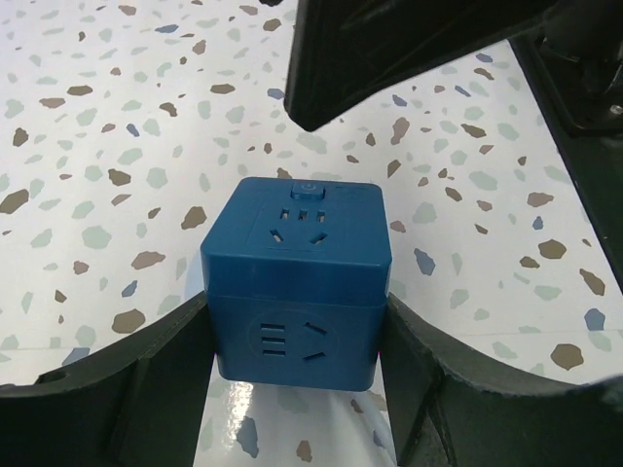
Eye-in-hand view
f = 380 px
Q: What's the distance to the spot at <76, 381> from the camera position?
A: 2.6 inches
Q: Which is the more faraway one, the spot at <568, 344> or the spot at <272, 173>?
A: the spot at <272, 173>
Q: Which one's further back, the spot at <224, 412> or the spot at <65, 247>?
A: the spot at <65, 247>
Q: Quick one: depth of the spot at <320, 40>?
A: 4.0 inches
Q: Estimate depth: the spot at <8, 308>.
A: 8.9 inches
